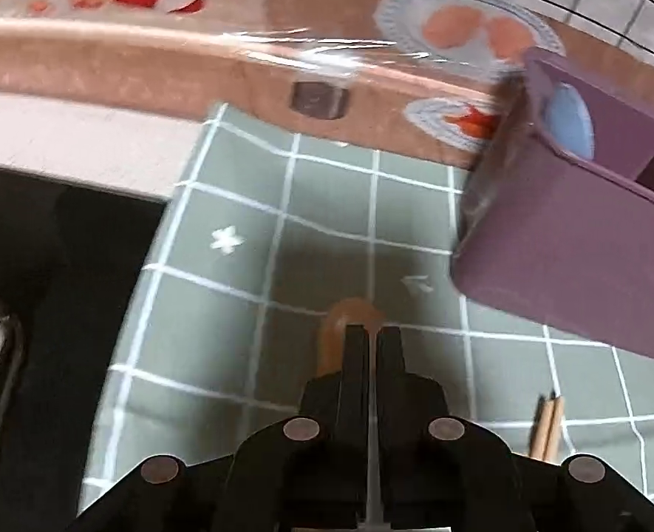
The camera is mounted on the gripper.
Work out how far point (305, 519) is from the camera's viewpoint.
68 millimetres
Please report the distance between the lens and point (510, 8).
212 millimetres
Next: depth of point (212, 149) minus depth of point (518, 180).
69 millimetres
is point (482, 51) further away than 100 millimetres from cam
yes
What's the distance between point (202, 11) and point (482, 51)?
167 millimetres
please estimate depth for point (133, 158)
243 millimetres
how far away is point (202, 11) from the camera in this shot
229 millimetres
